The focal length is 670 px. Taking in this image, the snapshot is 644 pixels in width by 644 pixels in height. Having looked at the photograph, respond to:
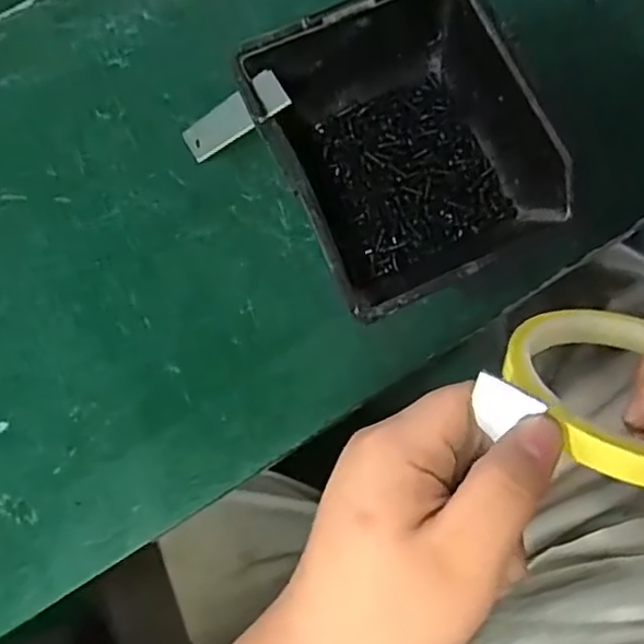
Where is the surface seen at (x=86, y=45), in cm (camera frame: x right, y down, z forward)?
(-12.8, -15.1, 38.5)

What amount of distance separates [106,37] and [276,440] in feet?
0.791

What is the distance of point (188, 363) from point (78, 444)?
0.064m

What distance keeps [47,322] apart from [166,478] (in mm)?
99

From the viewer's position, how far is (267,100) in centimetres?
29.0

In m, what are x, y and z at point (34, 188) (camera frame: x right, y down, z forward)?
(-0.149, -0.069, 0.363)

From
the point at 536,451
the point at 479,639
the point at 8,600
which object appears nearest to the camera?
the point at 536,451

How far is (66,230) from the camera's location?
1.170 feet

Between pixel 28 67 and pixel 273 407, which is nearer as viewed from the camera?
pixel 273 407

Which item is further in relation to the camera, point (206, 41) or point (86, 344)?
point (206, 41)

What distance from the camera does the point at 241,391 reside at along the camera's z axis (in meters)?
0.332

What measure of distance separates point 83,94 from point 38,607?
0.859 ft

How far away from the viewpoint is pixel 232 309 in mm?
342

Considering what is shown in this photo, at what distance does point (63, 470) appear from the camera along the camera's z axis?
12.79 inches

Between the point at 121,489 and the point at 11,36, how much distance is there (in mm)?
257

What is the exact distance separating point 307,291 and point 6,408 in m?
0.156

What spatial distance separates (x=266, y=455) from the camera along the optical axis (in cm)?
32.4

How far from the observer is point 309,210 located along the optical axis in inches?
11.18

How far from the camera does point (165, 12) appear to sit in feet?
1.266

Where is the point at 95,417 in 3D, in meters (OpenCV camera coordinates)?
(-0.108, 0.046, 0.329)

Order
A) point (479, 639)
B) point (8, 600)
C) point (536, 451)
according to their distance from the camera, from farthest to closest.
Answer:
point (479, 639), point (8, 600), point (536, 451)

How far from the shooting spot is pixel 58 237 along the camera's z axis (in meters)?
0.355

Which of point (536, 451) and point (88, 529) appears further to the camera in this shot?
point (88, 529)
